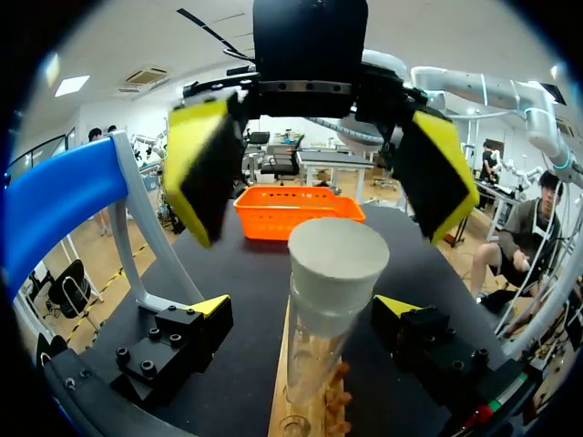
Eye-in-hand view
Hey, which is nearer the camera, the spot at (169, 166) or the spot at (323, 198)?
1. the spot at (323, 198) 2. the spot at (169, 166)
2.
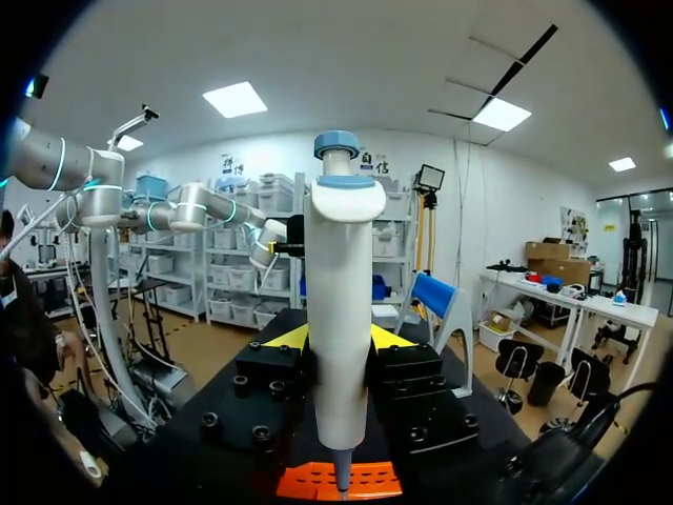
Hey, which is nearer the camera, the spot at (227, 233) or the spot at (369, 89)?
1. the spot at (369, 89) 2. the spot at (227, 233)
1.
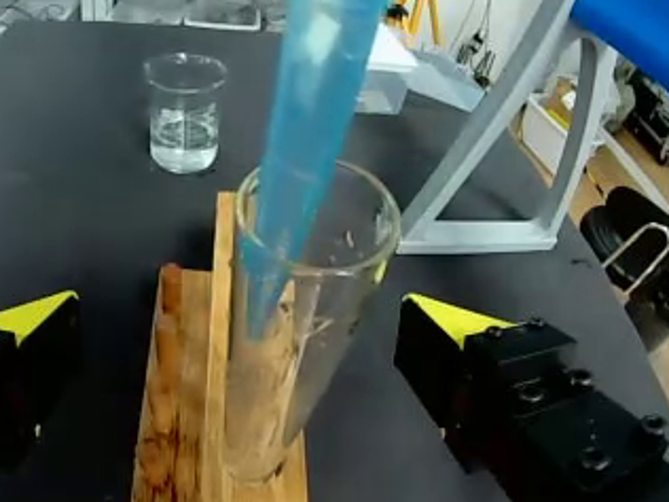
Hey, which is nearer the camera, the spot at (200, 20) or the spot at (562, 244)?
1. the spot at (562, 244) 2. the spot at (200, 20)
1.
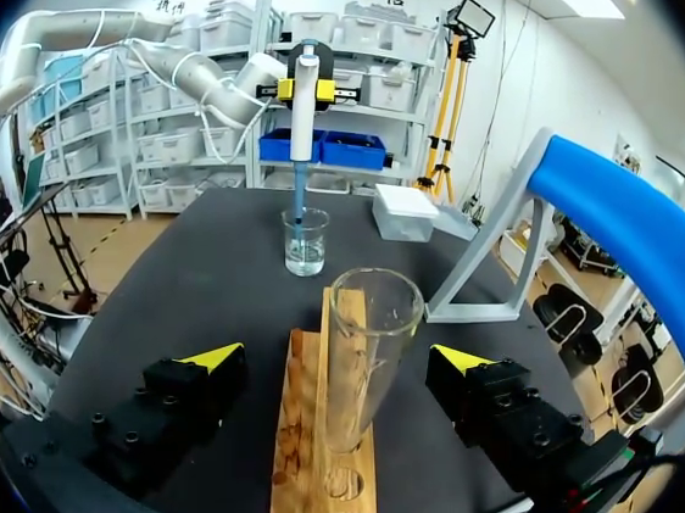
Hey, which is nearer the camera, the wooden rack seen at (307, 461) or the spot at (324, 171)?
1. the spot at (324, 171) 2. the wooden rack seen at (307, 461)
2.
